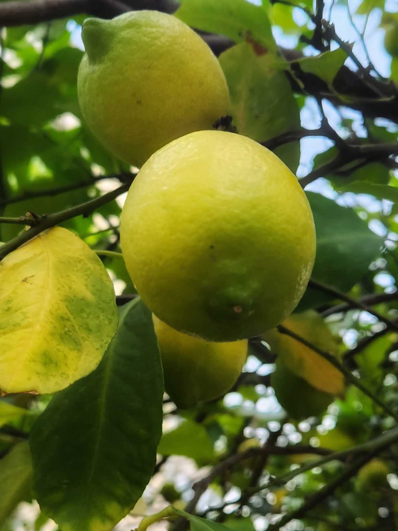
What's the camera's distance to the lemon at (217, 236)? 9.6 inches
Tell me which of the yellowing leaf at (306, 355) and point (137, 445) sits nearer to the lens. point (137, 445)
how far is it the yellowing leaf at (306, 355) to the lemon at (217, 236) 6.7 inches
If you stretched a string from point (54, 408) straight to the green leaf at (262, 98), how long would it be? 6.0 inches
Is point (217, 205) more in the foreground than the green leaf at (262, 98)? yes
Say the depth of point (54, 408). 12.7 inches
depth of point (253, 322) 10.2 inches
Calculate the distance from point (253, 322) to point (137, 445). 3.3 inches
